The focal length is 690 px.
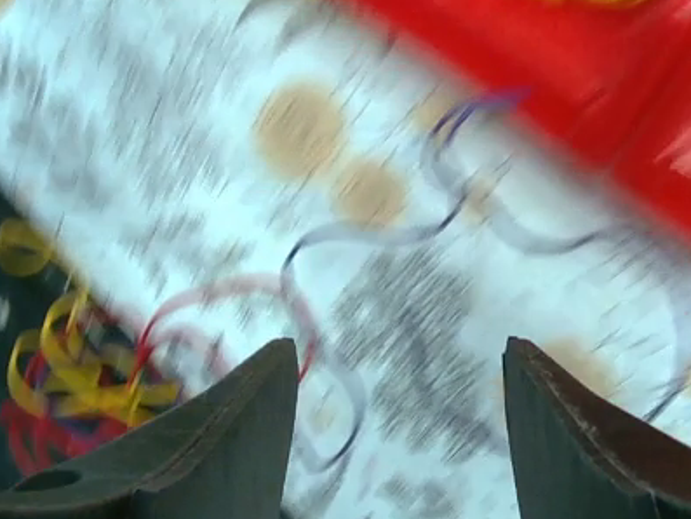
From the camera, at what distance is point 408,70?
27.1 centimetres

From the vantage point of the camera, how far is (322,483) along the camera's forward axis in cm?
27.5

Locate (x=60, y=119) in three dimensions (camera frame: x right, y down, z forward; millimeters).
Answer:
(-130, -64, 324)

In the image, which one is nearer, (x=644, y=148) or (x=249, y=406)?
(x=249, y=406)

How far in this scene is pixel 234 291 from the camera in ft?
0.956

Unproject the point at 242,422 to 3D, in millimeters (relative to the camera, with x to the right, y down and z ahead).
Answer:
(-15, 23, 100)

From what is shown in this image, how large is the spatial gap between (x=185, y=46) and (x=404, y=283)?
14.2 centimetres

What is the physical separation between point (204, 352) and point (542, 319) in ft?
0.462

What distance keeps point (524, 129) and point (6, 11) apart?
0.824ft

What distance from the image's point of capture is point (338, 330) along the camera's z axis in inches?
10.85

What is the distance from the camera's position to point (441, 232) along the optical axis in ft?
0.865

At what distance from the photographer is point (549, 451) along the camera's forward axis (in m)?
0.099

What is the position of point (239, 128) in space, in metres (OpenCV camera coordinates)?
(-0.044, -0.055, 0.294)

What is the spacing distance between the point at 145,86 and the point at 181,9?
0.121ft

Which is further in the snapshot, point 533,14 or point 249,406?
point 533,14

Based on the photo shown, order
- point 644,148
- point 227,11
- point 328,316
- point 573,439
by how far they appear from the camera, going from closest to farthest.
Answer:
1. point 573,439
2. point 644,148
3. point 328,316
4. point 227,11

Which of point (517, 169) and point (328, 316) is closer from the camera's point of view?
point (517, 169)

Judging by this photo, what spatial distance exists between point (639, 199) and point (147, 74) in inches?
8.47

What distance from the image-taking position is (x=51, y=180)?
1.062ft

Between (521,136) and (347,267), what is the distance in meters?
0.085

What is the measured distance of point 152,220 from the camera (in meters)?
0.306

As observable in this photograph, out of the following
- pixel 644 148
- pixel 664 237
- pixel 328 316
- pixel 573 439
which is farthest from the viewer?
pixel 328 316

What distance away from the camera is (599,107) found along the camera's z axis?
0.656 feet
